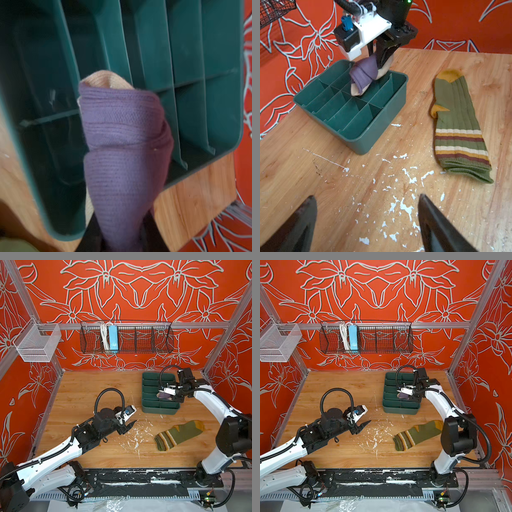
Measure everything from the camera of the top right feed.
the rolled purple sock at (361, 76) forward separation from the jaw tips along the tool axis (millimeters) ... 267
